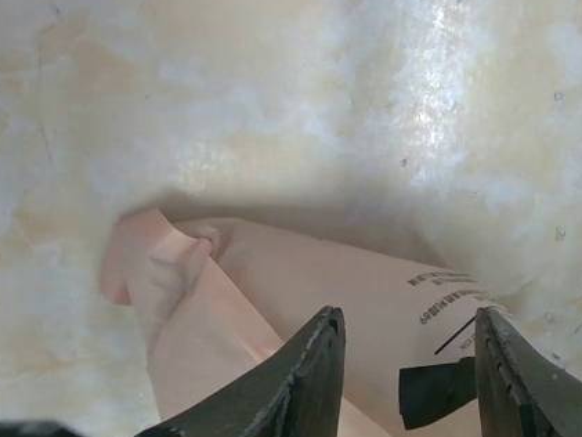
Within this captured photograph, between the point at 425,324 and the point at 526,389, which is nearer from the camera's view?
the point at 526,389

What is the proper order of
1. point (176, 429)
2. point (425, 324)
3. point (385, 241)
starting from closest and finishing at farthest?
point (176, 429) < point (425, 324) < point (385, 241)

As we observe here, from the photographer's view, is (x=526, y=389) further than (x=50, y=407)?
No

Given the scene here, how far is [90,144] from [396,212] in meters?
0.105

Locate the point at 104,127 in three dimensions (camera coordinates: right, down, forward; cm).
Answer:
(-5.5, -2.7, 19.6)

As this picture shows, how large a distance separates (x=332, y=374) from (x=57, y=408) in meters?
0.158

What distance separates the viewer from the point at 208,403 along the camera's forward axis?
91mm

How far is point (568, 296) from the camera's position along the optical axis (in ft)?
0.859

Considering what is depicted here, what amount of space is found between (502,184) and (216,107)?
112 millimetres

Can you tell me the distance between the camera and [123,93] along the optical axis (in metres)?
0.192

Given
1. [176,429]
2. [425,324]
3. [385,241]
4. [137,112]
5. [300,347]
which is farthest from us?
[385,241]

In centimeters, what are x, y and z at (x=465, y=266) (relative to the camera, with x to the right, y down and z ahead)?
(7.3, 2.0, 24.3)

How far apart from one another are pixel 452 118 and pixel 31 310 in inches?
6.31

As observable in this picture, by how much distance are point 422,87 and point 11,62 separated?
122mm

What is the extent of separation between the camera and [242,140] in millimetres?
204

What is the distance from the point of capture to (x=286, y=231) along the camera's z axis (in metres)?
0.212

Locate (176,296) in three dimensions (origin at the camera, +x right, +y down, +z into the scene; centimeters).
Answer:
(-3.6, 2.5, 20.1)

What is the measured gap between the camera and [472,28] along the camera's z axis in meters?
0.197

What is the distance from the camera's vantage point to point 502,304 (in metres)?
0.257

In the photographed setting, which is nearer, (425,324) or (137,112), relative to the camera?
(425,324)

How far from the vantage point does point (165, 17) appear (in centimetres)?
18.4

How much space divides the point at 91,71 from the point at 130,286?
0.229ft

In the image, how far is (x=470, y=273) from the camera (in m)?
0.246
